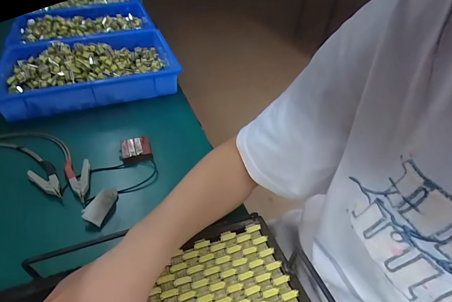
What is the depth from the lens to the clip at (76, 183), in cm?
43.2
